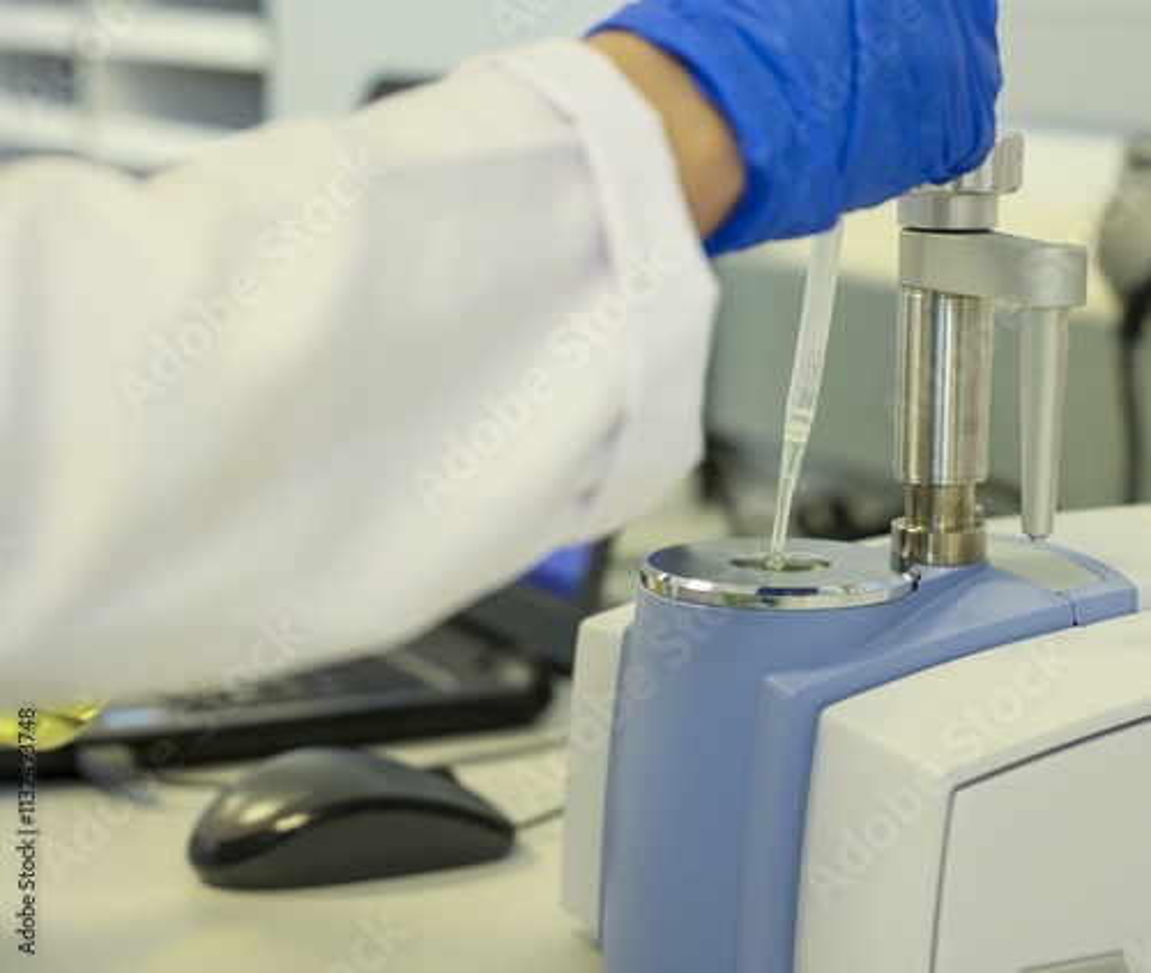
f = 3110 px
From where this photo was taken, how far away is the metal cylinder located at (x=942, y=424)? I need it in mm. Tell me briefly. Approximately 888 millimeters.
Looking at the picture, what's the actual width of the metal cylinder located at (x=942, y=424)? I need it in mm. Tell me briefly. 26 millimeters or so.
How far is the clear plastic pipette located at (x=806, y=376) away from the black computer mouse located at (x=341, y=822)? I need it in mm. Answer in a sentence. My estimate is 245 millimeters.
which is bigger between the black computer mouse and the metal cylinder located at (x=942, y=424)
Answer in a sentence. I'd go with the black computer mouse.
